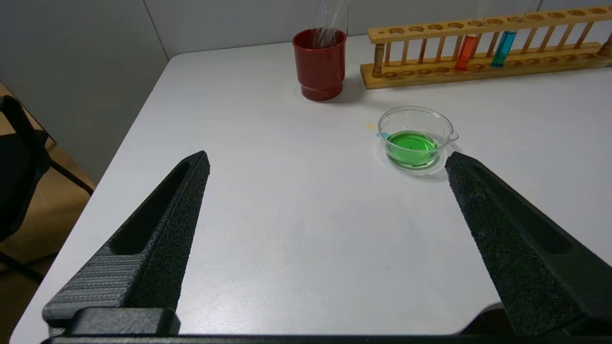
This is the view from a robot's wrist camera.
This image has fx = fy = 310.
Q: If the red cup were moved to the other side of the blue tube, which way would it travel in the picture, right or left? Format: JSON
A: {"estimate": "right"}
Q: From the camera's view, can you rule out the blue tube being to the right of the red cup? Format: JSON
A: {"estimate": "no"}
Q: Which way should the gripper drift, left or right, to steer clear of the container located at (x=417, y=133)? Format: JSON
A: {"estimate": "left"}
